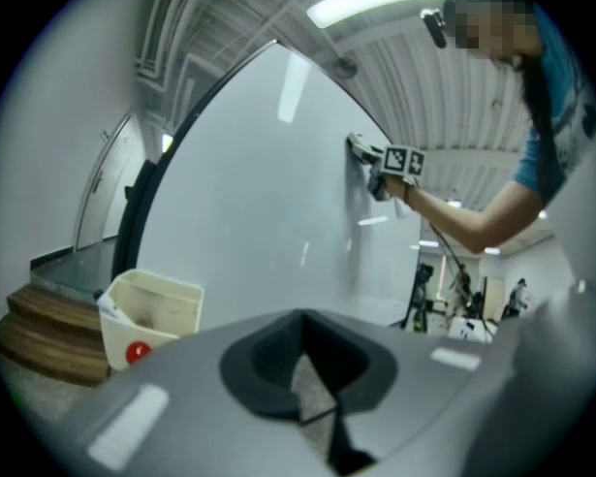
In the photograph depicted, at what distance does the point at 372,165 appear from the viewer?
34.5 centimetres

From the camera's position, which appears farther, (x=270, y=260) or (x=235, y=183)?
(x=270, y=260)

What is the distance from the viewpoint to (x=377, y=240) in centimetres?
48.0

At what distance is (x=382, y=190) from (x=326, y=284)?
0.972 feet

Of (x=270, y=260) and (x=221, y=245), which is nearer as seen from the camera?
(x=221, y=245)

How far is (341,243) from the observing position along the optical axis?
14.96 inches

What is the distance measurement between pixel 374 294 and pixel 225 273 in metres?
0.502

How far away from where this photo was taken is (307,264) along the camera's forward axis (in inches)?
12.74

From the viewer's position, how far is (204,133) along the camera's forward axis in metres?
0.209

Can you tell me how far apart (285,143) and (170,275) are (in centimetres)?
34.1

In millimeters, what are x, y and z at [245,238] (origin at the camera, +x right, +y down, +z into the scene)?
(-94, -1, 255)

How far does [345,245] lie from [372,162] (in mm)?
242

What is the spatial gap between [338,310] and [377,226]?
31.6 cm

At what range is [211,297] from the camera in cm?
22.3

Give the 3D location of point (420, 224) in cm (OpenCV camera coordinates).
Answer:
(81.9, -9.4, 80.6)

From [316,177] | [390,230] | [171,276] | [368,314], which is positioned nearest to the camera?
[171,276]

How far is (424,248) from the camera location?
14.330 feet

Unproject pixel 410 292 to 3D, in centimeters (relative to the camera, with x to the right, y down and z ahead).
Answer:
(70.1, 33.9, 74.7)

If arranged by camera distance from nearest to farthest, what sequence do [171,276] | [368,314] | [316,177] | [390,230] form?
[171,276]
[316,177]
[368,314]
[390,230]

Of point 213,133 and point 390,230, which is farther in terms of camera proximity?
point 390,230

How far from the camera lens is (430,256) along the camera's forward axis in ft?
13.642

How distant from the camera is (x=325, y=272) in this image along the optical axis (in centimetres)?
35.1

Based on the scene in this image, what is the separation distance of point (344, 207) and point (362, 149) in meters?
0.175
